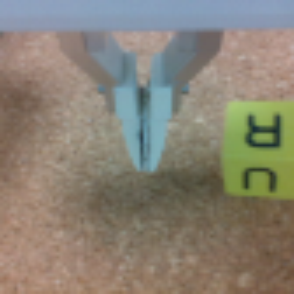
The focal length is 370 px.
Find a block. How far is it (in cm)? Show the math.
Location: (257, 152)
Edges: (257, 103), (257, 194)
Size in pixels = 194 - 103 = 91 px
Actual size ≈ 4.3 cm
Depth = focal length × actual size / size in pixels = 370 × 4.3 / 91 = 17.5 cm
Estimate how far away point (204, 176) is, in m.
0.200
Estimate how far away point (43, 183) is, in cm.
22.0
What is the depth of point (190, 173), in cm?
20.4
